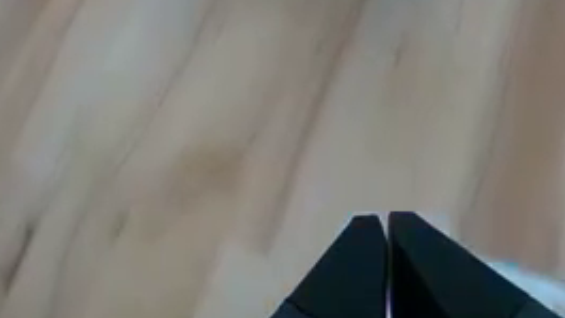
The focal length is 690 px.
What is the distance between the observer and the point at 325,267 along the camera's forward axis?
8.5cm

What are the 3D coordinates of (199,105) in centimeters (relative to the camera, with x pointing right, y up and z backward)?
(-3.9, 2.6, -32.9)

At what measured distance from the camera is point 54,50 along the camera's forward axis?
0.342 m

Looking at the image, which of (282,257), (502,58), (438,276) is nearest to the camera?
(438,276)

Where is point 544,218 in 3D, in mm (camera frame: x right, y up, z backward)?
(117, -27, -304)

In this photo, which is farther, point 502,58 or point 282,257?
point 502,58

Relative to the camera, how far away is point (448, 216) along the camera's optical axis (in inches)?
12.05

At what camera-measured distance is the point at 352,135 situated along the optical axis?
32.2 centimetres

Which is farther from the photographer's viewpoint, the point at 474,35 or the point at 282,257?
the point at 474,35

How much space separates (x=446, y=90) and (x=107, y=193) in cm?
16.5

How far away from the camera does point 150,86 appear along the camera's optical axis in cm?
33.4

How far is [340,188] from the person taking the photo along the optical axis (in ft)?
1.025

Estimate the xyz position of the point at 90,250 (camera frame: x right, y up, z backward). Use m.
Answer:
(-0.082, -0.039, -0.305)

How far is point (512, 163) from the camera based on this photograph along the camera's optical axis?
0.314m

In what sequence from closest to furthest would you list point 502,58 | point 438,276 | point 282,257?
point 438,276 < point 282,257 < point 502,58

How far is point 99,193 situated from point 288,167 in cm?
8.5

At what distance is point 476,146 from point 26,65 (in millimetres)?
219

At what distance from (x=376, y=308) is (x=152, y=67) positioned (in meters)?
0.280

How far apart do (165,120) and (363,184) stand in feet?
0.319

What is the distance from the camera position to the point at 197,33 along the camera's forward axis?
344 millimetres

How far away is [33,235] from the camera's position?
12.12 inches

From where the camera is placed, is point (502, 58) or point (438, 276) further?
point (502, 58)

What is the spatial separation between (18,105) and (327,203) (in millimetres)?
153
